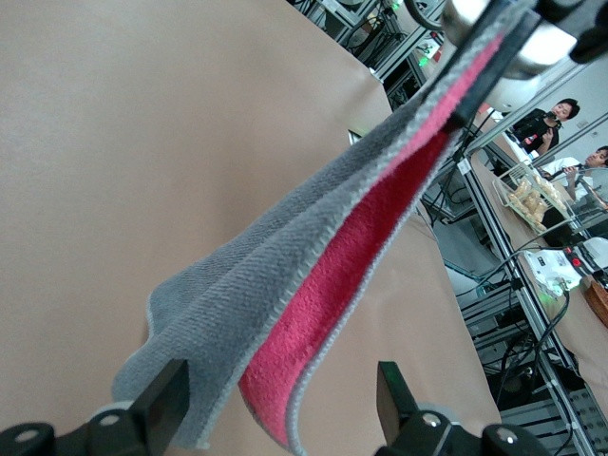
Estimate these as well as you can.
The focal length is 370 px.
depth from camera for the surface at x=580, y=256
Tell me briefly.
The depth is 144.9 centimetres.
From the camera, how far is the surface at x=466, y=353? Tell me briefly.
Approximately 73.4 centimetres.
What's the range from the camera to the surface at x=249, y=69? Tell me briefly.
Approximately 80.5 centimetres.
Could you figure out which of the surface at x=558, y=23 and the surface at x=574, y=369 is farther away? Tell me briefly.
The surface at x=574, y=369 is farther.
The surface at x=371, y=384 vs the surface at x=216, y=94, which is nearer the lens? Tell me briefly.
The surface at x=371, y=384, it seems.
